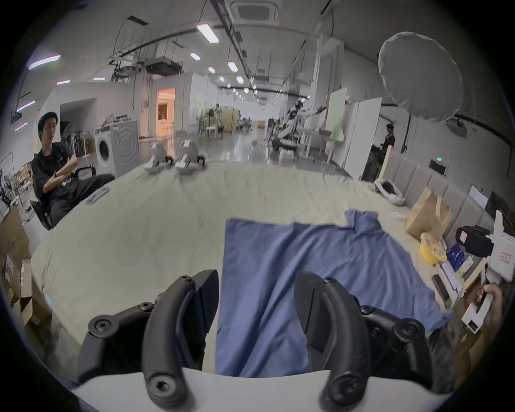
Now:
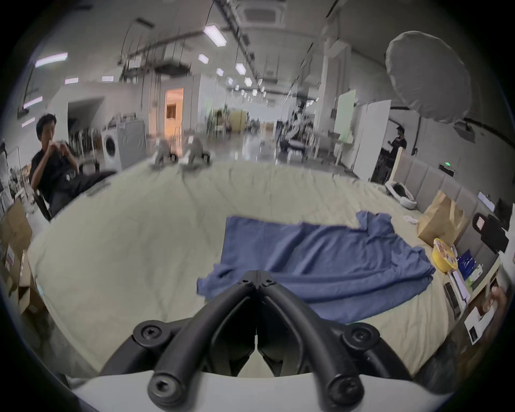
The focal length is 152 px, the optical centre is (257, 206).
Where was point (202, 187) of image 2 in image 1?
[199, 190]
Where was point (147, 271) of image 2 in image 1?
[157, 272]
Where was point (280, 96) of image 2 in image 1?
[272, 94]
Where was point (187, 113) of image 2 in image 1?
[179, 112]
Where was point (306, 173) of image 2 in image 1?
[298, 174]
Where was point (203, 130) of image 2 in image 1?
[195, 130]
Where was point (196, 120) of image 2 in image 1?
[188, 120]
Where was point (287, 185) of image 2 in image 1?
[280, 186]
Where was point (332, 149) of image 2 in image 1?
[324, 147]
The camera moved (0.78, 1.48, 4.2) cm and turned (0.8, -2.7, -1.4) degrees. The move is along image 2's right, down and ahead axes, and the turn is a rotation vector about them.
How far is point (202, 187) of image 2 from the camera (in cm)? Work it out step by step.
In image 1: (199, 190)
Lens distortion: small
With the camera's turn undone = (199, 190) rotated by (-0.8, 2.7, 1.4) degrees = (208, 191)
Parallax in x = 208 - 202 = 6 px, too small to triangulate
Estimated depth: about 56.3 cm
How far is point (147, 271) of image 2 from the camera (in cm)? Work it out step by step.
In image 1: (157, 272)
Lens distortion: too large to triangulate
Estimated depth: about 23.1 cm
